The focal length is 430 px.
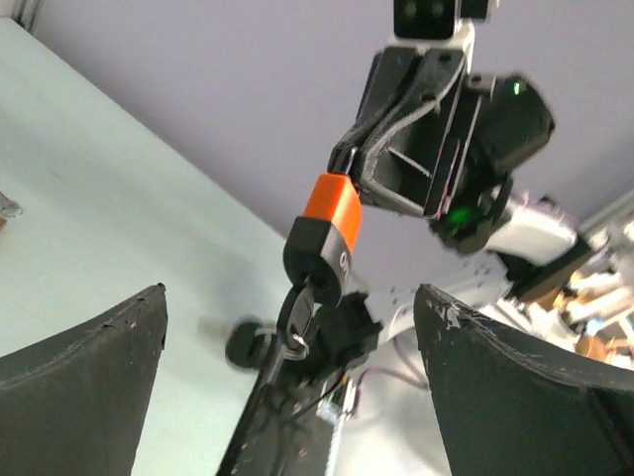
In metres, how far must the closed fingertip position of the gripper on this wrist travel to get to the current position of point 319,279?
0.027

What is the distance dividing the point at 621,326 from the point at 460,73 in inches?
192.60

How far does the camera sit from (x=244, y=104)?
0.784 meters

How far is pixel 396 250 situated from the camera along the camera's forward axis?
867 millimetres

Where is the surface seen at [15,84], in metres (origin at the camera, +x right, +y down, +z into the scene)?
(-0.472, -0.240, 0.636)

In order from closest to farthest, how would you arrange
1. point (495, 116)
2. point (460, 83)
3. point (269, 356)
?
point (460, 83), point (495, 116), point (269, 356)

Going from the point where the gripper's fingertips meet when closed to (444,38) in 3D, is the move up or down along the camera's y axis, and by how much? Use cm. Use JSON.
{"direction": "up", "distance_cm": 14.9}

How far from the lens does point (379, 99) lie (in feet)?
0.815

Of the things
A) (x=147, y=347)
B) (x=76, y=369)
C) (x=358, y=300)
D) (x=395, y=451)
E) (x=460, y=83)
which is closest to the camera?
(x=76, y=369)

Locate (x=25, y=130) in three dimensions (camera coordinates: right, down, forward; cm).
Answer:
(-42.3, -15.6, 59.0)

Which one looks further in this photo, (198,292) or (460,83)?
(198,292)

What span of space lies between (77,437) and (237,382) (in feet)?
1.619

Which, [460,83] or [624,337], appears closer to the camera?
[460,83]

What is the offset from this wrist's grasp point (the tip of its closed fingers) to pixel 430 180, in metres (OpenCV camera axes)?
(0.076, -0.053, 0.107)

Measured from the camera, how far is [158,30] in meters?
0.750

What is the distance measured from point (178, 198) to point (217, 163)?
160mm

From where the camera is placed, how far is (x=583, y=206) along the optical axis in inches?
29.70

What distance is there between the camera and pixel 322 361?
59.0 centimetres

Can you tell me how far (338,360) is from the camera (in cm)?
55.8

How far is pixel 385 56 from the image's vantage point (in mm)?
269

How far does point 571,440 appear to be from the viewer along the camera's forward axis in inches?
2.61

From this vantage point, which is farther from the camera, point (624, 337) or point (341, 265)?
point (624, 337)

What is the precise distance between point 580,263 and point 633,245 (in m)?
0.525

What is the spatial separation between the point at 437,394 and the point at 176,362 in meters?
0.451

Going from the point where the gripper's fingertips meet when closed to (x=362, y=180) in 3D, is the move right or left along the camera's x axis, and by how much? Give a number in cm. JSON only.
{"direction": "right", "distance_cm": 3.0}

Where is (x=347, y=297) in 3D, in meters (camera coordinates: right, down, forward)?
(0.040, 0.081, 0.578)
